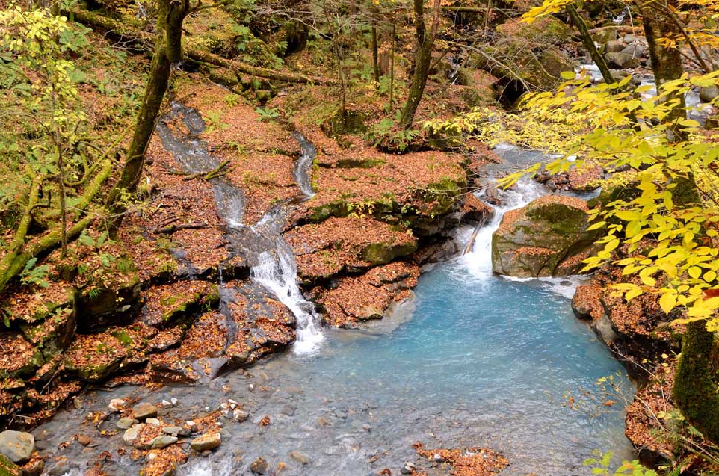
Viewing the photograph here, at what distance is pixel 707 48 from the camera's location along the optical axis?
5020 mm

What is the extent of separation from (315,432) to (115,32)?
15.8m

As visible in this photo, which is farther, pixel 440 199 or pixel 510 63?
pixel 510 63

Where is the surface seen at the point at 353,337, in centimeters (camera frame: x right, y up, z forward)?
(-13, -207, 959)

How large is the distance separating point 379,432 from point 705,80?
20.0 feet

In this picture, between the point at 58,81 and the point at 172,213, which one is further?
the point at 172,213

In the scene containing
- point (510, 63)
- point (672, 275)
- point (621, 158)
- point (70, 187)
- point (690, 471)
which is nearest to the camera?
point (672, 275)

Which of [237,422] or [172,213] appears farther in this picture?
[172,213]

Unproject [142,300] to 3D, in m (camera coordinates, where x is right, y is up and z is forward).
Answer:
(-4.10, -1.18, 8.53)

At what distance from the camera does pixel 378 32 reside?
17.2 metres

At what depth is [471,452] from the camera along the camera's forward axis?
21.6 ft

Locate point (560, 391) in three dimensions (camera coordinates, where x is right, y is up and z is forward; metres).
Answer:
(3.41, -2.61, 7.96)

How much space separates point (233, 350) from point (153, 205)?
14.7ft

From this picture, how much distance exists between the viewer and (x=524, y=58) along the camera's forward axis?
17818mm

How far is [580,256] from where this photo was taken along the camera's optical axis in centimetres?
1208

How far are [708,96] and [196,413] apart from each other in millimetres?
17758

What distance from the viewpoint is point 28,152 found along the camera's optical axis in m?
9.50

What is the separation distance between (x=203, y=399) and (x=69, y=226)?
13.8 feet

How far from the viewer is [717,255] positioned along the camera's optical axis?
2608mm

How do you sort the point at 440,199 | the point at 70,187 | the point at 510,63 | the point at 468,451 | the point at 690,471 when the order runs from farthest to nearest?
the point at 510,63 → the point at 440,199 → the point at 70,187 → the point at 468,451 → the point at 690,471

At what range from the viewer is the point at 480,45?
526 inches

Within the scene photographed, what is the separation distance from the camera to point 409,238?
12.1m

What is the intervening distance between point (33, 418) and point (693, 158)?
26.7 ft
